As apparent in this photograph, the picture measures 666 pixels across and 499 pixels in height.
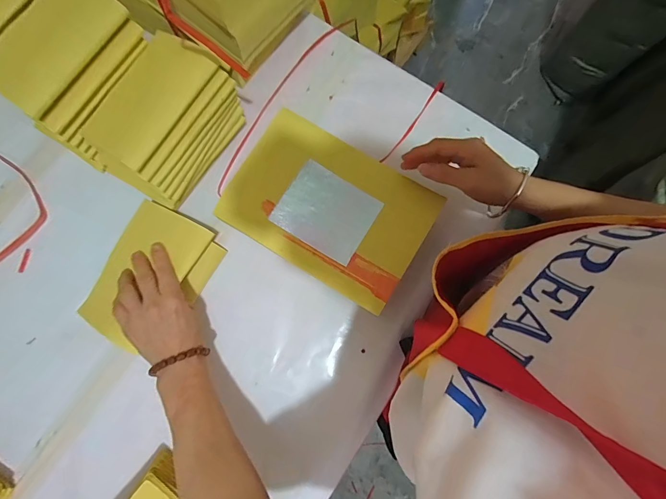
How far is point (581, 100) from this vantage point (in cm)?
152.2

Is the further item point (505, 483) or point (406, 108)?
point (406, 108)

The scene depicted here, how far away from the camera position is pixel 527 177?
36.5 cm

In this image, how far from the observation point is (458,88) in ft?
5.110

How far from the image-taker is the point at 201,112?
42.6cm

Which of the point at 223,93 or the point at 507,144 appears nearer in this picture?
the point at 223,93

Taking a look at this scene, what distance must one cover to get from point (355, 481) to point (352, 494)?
0.042 metres

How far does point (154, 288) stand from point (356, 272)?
0.223 m

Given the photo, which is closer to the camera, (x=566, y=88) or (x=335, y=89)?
(x=335, y=89)

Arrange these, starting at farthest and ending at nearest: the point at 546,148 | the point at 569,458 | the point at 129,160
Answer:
the point at 546,148 > the point at 129,160 > the point at 569,458

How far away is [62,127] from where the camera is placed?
0.421 metres

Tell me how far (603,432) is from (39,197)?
64.2cm

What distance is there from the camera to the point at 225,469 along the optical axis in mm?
301

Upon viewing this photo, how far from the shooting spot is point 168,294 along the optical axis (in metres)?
0.375

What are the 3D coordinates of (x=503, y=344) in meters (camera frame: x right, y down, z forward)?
(0.101, 0.057, 0.208)

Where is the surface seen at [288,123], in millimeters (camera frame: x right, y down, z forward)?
(-54, -154, 427)

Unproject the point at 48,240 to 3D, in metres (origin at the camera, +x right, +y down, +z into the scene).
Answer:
(-0.392, -0.012, 0.481)

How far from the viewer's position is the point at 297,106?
0.535 m

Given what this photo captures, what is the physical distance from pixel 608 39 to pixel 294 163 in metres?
1.452

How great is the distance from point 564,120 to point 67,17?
1785 millimetres

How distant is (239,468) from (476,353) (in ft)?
0.774

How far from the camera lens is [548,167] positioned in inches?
51.71

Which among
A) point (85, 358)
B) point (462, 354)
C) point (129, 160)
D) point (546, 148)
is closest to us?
point (462, 354)
